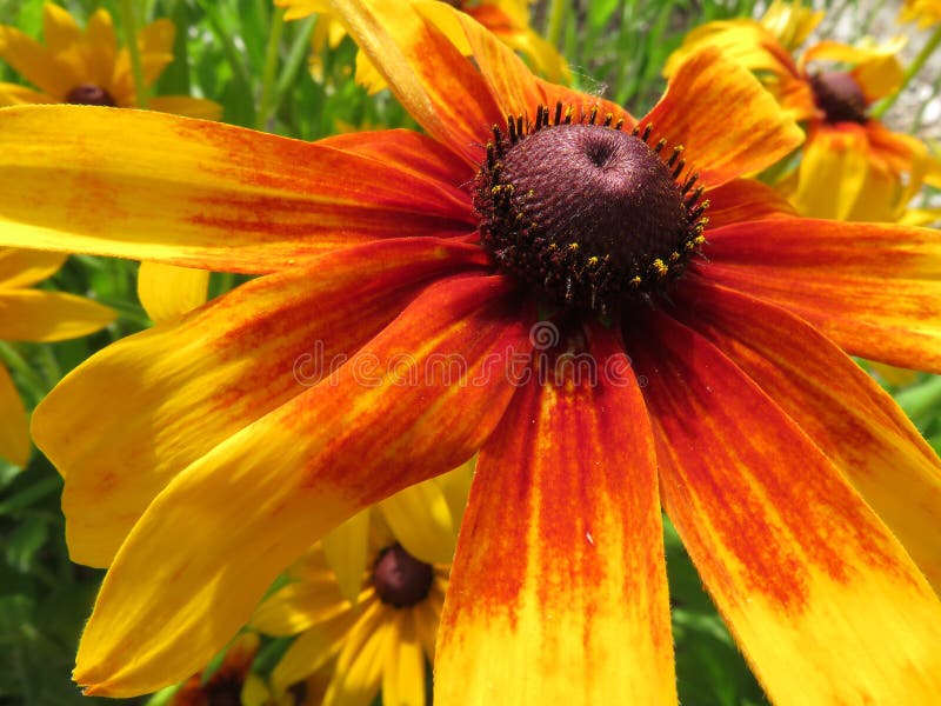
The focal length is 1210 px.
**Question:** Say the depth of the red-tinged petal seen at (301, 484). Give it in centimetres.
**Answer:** Roughly 9.1 centimetres.

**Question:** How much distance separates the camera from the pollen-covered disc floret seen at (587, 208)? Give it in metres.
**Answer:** It's about 0.108 metres away.

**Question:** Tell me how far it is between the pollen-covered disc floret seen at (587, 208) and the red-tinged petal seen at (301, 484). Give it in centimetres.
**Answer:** Close to 3.7 centimetres.

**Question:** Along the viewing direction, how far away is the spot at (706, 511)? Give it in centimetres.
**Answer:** 9.8 centimetres or so.

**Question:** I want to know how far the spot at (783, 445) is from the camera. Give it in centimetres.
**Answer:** Somewhere near 9.9 centimetres.

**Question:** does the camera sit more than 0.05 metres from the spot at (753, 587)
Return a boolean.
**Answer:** True

